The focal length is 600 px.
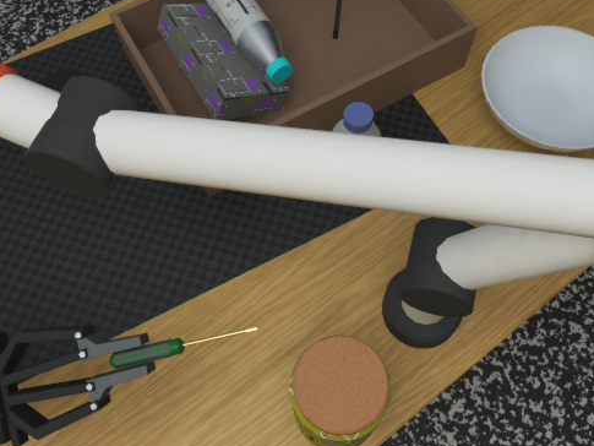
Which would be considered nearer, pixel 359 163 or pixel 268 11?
pixel 359 163

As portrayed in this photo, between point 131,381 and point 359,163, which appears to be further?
point 131,381

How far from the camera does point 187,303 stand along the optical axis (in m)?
0.66

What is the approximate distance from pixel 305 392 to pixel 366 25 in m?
0.54

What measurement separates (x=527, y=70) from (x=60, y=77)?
61.6 centimetres

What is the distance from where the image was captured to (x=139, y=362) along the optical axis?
47.6 centimetres

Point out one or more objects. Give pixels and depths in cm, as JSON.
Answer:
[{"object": "screwdriver", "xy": [162, 349], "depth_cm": 47.3}, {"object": "box", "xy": [217, 64], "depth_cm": 71.1}, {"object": "bottle", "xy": [245, 22], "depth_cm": 70.7}, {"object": "bowl", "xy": [559, 88], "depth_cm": 76.4}]

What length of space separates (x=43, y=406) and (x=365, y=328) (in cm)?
34.0

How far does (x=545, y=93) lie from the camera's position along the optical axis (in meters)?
0.76

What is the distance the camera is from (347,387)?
19.05 inches

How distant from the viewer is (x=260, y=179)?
396mm

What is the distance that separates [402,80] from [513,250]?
1.179 ft

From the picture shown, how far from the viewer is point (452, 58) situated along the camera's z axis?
2.462ft

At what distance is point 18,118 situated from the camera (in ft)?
1.40

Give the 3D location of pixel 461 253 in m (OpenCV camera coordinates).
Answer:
(0.131, 0.024, 0.475)

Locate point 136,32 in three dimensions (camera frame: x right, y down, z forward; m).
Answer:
(-0.213, -0.252, 0.785)

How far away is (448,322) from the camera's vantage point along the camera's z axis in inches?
23.95
